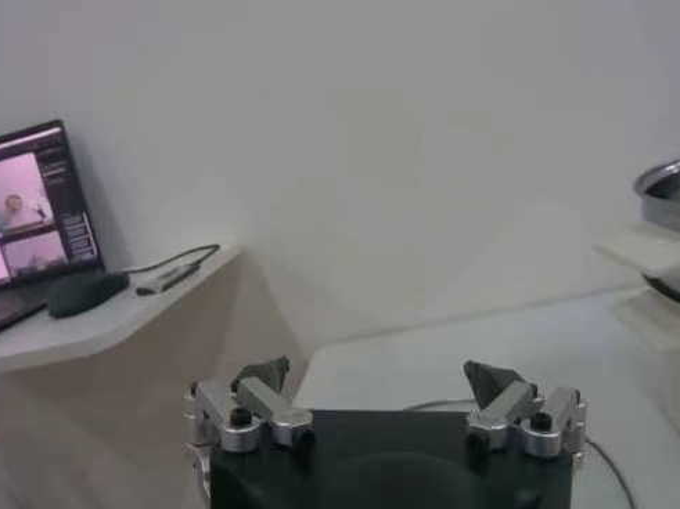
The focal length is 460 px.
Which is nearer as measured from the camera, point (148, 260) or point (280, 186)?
point (280, 186)

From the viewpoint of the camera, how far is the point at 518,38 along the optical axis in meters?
0.609

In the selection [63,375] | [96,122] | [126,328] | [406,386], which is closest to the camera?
[126,328]

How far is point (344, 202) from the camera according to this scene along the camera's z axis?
709 millimetres

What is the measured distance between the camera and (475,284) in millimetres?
698

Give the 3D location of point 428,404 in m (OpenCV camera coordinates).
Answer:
(0.102, 0.173, 0.518)

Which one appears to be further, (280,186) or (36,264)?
(36,264)

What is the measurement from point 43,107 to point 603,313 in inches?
36.18

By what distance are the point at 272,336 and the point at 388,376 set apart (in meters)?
0.261

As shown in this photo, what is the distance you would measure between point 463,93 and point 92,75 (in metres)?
0.579

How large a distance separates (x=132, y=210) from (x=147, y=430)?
433 mm

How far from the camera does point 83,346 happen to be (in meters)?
0.429

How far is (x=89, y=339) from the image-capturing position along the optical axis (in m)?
0.430

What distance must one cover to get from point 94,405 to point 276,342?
413mm

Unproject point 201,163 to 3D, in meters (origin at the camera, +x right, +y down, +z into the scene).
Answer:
(-0.220, -0.144, 0.740)

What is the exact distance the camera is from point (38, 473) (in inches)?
38.56

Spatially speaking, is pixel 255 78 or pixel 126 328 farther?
pixel 255 78

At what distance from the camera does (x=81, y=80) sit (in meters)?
0.747

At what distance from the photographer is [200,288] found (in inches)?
31.32

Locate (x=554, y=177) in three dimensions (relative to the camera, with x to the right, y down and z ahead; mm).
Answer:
(307, -109, 640)

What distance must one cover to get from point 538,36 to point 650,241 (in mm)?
414

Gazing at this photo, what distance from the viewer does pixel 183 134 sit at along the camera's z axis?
0.734m

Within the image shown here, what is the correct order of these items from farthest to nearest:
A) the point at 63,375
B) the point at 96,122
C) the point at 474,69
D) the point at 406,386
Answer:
the point at 63,375, the point at 96,122, the point at 474,69, the point at 406,386
